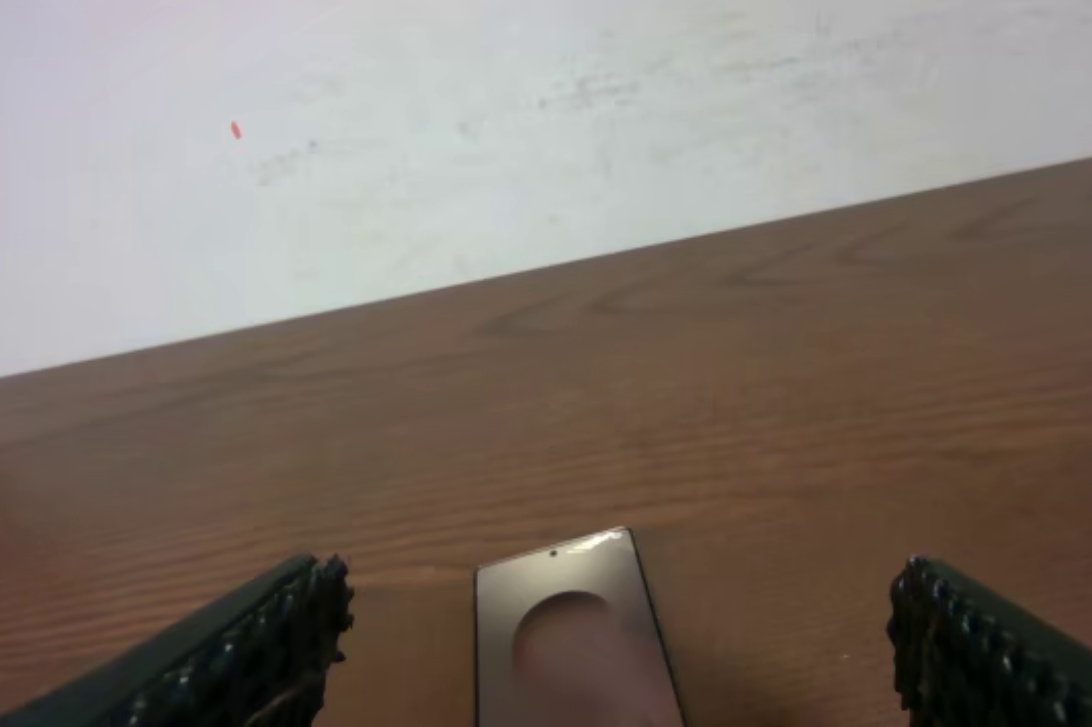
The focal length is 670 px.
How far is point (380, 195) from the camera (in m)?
0.558
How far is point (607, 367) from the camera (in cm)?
45.4
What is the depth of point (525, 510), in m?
0.349
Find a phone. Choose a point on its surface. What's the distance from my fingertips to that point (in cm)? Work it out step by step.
Where the fingertips would meet: pixel (612, 594), depth ≈ 9.5 cm
Phone: pixel (570, 662), depth ≈ 26.9 cm
Forward = object depth − fingertip depth = 26.9 − 9.5 = 17.4 cm
Right of the fingertips ≈ -1.9 cm
Down from the fingertips ≈ 8.9 cm
Distance = √(forward² + right² + down²) = √(17.4² + (-1.9)² + 8.9²) = 19.6 cm
